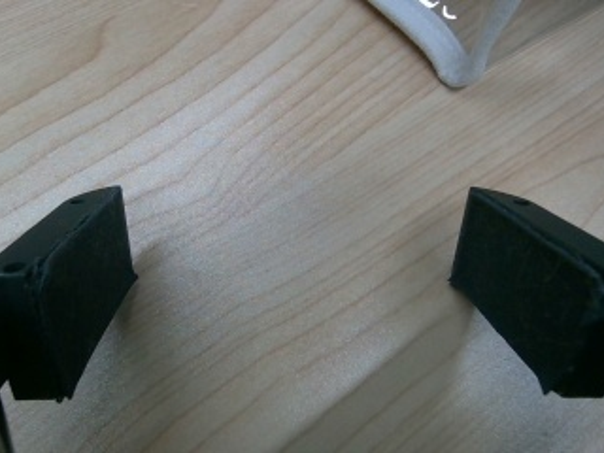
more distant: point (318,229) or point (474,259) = point (318,229)
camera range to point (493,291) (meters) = 0.09
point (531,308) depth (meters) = 0.08
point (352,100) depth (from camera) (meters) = 0.13
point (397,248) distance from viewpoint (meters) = 0.12
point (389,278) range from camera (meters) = 0.11
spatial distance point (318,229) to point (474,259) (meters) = 0.04
